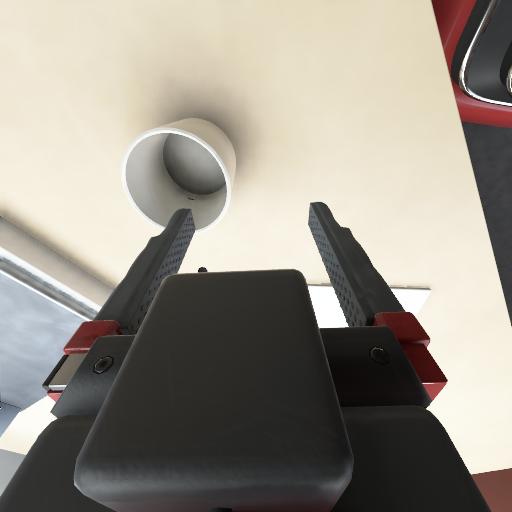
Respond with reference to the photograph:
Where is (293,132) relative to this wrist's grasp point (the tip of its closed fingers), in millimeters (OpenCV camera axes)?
(45, -107, 93)

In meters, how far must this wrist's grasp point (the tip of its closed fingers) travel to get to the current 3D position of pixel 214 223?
0.061

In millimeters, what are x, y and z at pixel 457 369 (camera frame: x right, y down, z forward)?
(456, 257, 536)

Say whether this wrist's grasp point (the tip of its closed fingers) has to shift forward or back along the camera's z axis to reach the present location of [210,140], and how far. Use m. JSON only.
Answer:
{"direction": "forward", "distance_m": 0.025}

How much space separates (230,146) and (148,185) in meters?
0.092

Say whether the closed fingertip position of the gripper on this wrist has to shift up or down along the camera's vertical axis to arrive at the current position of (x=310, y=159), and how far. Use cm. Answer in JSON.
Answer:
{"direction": "up", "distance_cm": 8.4}

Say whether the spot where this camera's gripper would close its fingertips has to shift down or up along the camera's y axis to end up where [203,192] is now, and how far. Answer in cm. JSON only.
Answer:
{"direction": "up", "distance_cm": 5.0}

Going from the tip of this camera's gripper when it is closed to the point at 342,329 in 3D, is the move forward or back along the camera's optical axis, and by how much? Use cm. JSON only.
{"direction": "back", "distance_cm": 10.3}

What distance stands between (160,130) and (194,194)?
4.73 inches

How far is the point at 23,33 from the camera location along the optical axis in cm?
21.3

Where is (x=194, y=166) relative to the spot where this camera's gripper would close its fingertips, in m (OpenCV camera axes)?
(-0.068, -0.076, 0.108)

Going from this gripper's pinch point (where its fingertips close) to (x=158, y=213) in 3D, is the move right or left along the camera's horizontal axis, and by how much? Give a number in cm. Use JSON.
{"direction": "left", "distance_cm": 9.0}

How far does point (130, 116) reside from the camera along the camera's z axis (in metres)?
0.251

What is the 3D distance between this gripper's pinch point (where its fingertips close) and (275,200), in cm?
14.8

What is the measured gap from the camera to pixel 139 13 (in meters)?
0.206

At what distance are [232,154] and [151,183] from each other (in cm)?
8.7

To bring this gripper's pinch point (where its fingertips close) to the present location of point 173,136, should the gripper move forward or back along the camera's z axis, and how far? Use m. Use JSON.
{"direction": "forward", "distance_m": 0.090}

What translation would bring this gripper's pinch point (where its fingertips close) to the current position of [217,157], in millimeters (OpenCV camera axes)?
(-26, -48, 17)

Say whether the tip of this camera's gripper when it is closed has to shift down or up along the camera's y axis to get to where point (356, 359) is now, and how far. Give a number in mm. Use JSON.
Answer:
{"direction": "down", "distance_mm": 52}

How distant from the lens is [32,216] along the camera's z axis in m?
0.317
